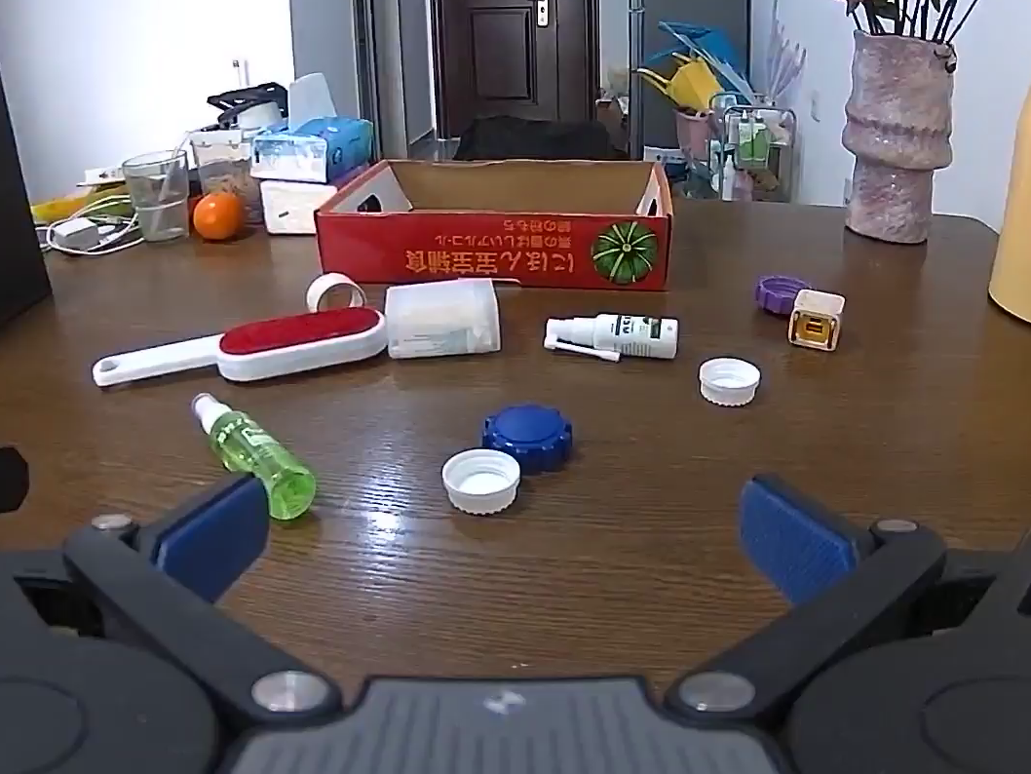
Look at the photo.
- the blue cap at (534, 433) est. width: 5.2 cm
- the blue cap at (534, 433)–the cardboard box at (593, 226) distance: 25.8 cm
